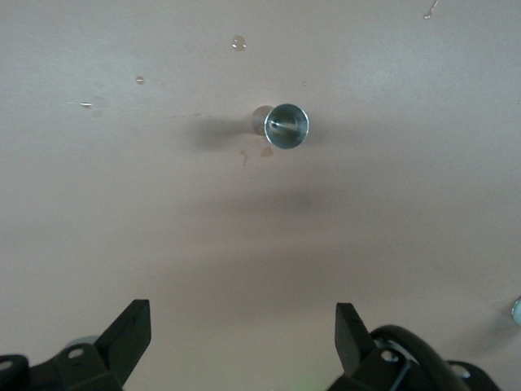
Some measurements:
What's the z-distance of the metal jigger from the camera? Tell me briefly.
Close to 34.3 cm.
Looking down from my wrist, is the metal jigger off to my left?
Nope
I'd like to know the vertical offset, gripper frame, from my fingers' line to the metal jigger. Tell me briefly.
Moving 12.9 cm up aligns it.
